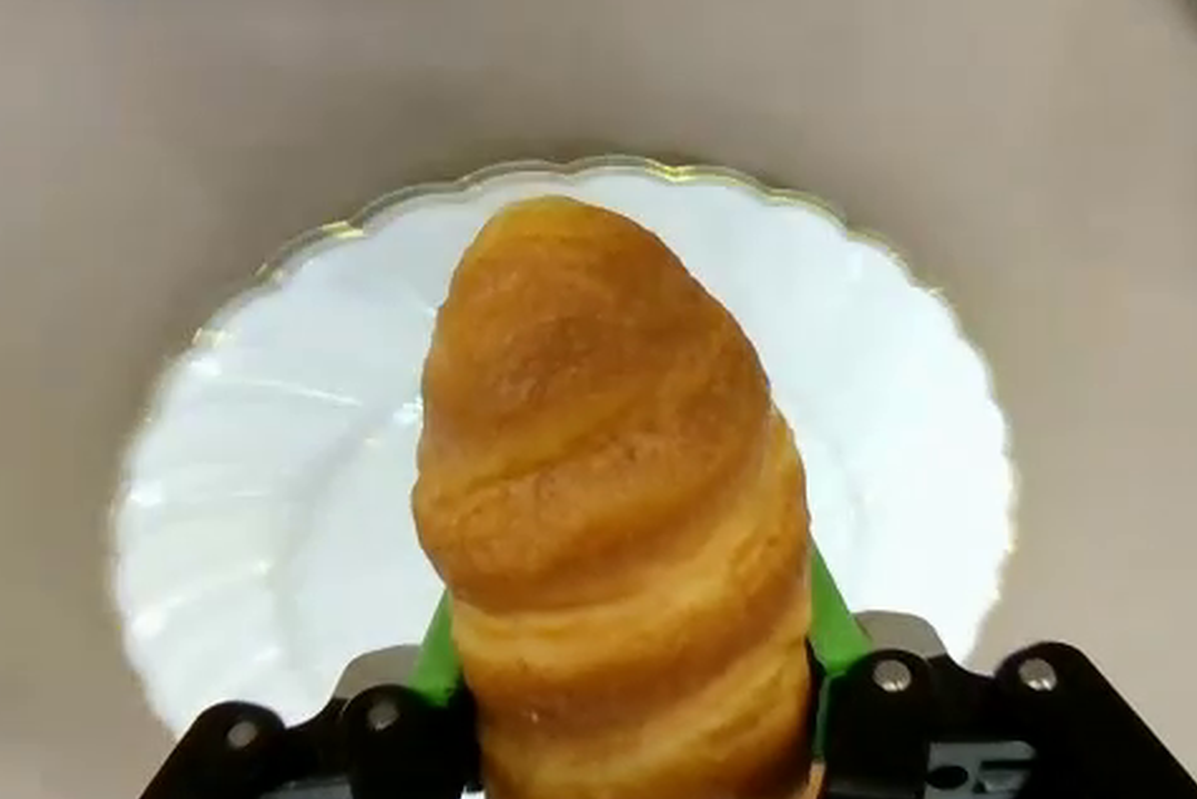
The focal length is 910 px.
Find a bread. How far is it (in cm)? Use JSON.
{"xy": [611, 520], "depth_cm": 9.6}
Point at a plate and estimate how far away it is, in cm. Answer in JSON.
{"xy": [270, 565], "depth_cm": 19.5}
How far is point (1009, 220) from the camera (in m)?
0.20
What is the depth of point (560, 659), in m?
0.10
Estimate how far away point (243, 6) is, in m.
0.15
